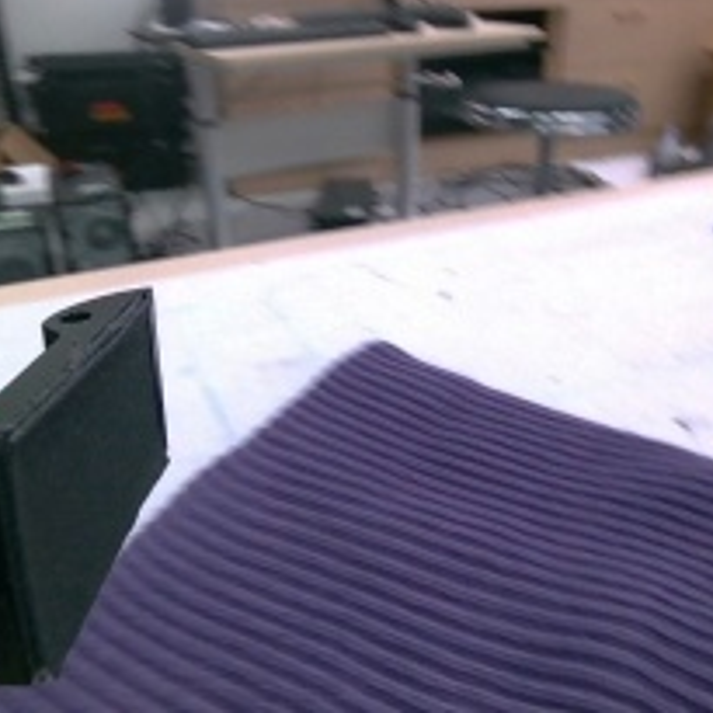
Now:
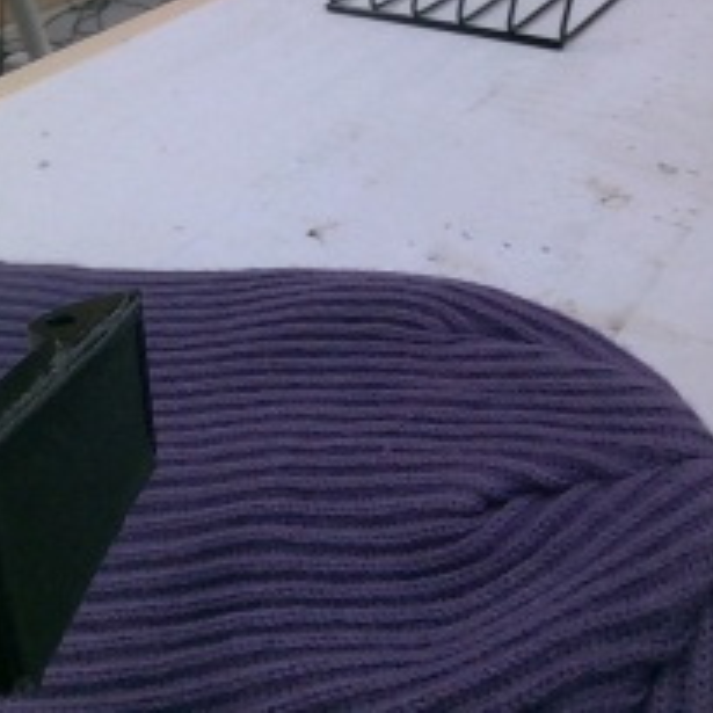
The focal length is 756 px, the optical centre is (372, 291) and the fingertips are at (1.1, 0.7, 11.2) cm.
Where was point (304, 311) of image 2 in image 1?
[681, 483]
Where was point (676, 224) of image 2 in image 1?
out of view
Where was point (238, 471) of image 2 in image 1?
[604, 595]
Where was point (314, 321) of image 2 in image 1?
[691, 495]
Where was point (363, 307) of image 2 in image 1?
out of view
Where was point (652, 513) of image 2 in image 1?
out of view
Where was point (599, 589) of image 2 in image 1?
out of view
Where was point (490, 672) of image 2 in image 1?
out of view
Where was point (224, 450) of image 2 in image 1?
[590, 573]
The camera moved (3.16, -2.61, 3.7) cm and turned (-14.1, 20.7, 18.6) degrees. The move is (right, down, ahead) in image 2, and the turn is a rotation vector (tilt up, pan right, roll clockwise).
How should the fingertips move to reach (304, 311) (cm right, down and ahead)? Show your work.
Match in image 1: (681, 483)
Lens distortion: small
Corrected for the turn = (681, 483) rotated by (14.1, -20.7, -18.6) degrees = (404, 231)
Disparity in x = 404 - 304 = 100 px
Pixels from centre = 404 - 372 = 32 px
Depth = (focal length × move right - pixels from centre × move ahead) / disparity = (756 × 3.16 - 32 × 3.7) / 100 = (2388.96 - 118.4) / 100 = 2270.56 / 100 = 22.7 cm
Right of the camera = (x - centre x) × depth / focal length = (304 - 372) × 22.7 / 756 = -2.0 cm
Down from the camera = (y - centre y) × depth / focal length = (311 - 291) × 22.7 / 756 = 0.6 cm
From the fingertips = (right, down, depth) - fingertips = (-2.0, 0.6, 22.7) - (1.1, 0.7, 11.2) = (-3.1, -0.1, 11.5) cm
Is that point where the fingertips would close? no
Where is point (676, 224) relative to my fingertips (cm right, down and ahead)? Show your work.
Match in image 1: out of view, so can't triangulate
Depth ≈ 27.3 cm
Right of the camera = (x - centre x) × depth / focal length = (676 - 372) × 27.3 / 756 = 11.0 cm
Down from the camera = (y - centre y) × depth / focal length = (224 - 291) × 27.3 / 756 = -2.4 cm
From the fingertips = (right, down, depth) - fingertips = (11.0, -2.4, 27.3) - (1.1, 0.7, 11.2) = (9.9, -3.1, 16.1) cm
Is that point where the fingertips would close? no
